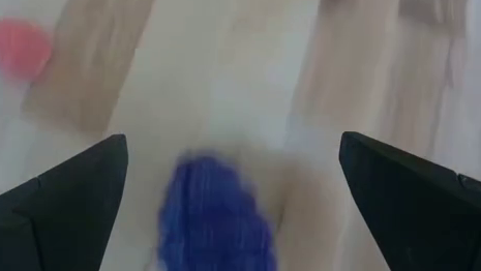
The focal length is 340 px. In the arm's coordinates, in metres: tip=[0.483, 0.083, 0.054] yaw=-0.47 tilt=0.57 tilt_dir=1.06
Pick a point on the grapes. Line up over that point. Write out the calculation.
Grapes: pixel (213, 209)
Going straight down, the gripper lands at: (220, 150)
Offset right in the picture ≈ -0.004 m
Offset up in the picture ≈ -0.028 m
Picture right, in the arm's axes = (cos(yaw), sin(yaw)) = (cos(-0.47), sin(-0.47)) = (0.892, -0.453)
Picture up, in the arm's axes = (-sin(yaw), cos(yaw)) = (0.453, 0.892)
Move = offset right × picture right + offset up × picture up = -0.004 × (0.892, -0.453) + (-0.028) × (0.453, 0.892) = (-0.016, -0.023) m
New position = tip + move = (0.483, 0.083) + (-0.016, -0.023) = (0.467, 0.060) m
Distance to move = √((-0.016)² + (-0.023)²) = 0.028 m
Lined up to begin with (within 0.02 m)? 0.028 ≥ 0.02, so no
